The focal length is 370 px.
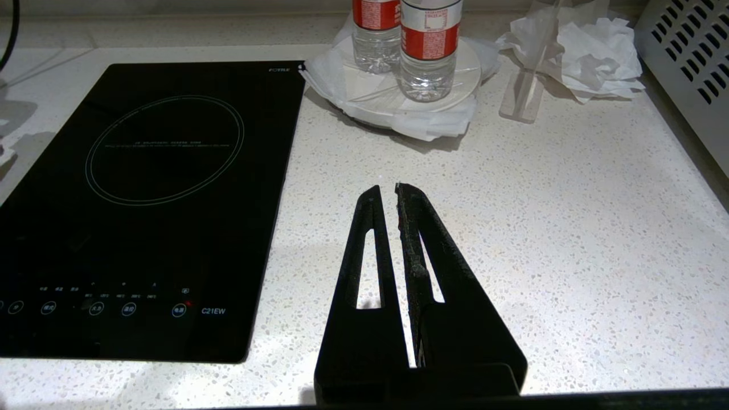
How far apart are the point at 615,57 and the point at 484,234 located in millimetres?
316

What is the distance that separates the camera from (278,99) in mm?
486

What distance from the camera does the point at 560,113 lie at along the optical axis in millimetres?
457

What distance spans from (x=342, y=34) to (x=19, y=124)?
451 mm

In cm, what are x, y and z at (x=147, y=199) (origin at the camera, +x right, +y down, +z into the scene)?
(-23.7, -0.9, 39.5)

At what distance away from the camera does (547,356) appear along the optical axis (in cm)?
29.0

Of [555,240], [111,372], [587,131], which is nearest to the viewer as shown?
[111,372]

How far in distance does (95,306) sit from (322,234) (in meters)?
0.211

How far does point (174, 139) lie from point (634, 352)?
1.695 ft

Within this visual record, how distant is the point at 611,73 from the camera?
0.463m

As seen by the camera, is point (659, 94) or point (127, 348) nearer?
point (127, 348)

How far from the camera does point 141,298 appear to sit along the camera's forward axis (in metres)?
0.326

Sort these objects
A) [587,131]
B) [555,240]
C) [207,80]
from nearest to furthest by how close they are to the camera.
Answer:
[555,240] → [587,131] → [207,80]

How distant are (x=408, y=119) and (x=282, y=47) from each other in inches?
10.97

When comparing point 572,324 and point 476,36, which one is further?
point 476,36

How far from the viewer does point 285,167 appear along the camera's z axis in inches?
16.37

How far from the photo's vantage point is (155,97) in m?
0.499

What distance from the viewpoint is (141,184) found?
407 millimetres

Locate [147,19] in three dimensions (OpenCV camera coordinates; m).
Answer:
(-0.335, -0.289, 0.557)

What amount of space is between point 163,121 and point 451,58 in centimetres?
36.6

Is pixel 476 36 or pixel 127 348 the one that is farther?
pixel 476 36

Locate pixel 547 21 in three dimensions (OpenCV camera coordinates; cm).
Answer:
(23.8, -24.5, 47.6)

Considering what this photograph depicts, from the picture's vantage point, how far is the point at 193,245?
35.8 cm
